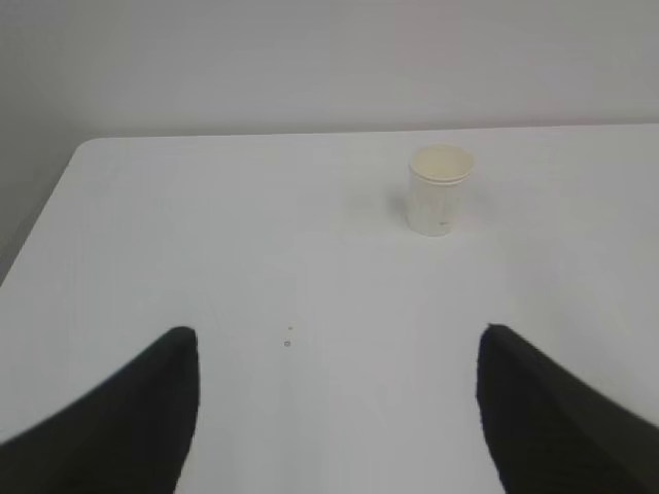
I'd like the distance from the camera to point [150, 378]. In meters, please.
The camera is 0.093 m from point [150, 378].
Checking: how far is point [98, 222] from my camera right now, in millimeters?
Roughly 608 mm.
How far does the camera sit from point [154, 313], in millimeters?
It's 503 mm away.
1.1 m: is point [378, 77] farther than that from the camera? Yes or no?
No
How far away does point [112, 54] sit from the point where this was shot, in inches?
27.3 in from the camera.
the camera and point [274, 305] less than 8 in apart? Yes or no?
No
